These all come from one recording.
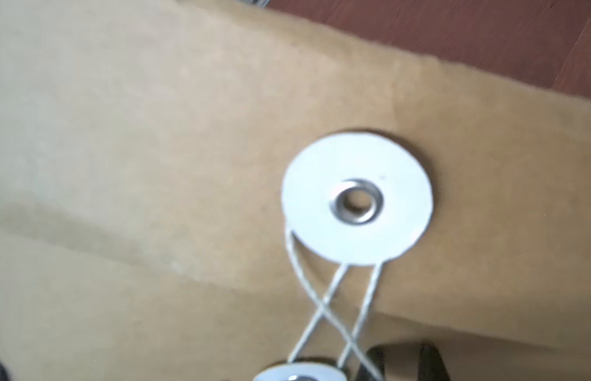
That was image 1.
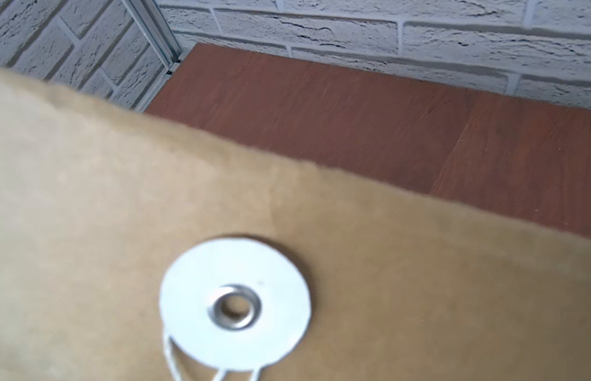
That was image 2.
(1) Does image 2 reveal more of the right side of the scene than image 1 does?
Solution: Yes
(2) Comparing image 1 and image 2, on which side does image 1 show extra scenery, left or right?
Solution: Left
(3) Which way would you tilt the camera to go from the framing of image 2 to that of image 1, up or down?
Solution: Down
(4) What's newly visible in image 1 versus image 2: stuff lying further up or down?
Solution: Down
